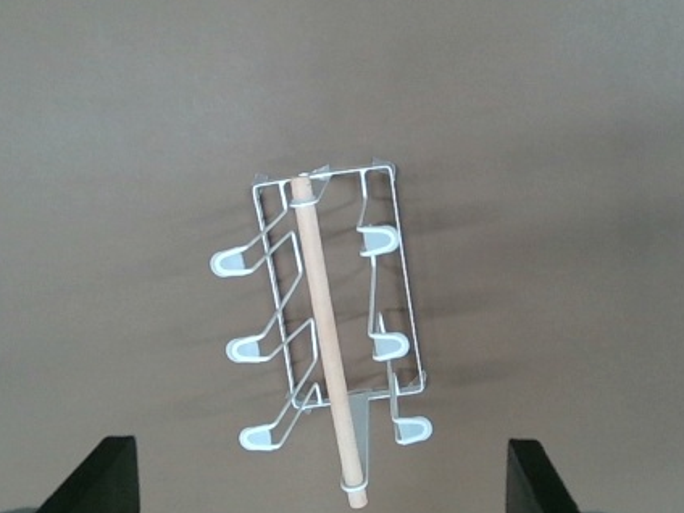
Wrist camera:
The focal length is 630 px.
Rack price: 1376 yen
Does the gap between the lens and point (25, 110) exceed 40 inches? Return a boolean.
False

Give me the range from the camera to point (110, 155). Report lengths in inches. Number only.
23.6

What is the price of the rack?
The rack costs 1376 yen.

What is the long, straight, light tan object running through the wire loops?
It is a round rod that looks like wood.

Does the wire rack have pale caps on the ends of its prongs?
Yes, the prongs have pale caps on their ends.

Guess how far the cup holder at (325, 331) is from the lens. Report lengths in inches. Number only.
17.3

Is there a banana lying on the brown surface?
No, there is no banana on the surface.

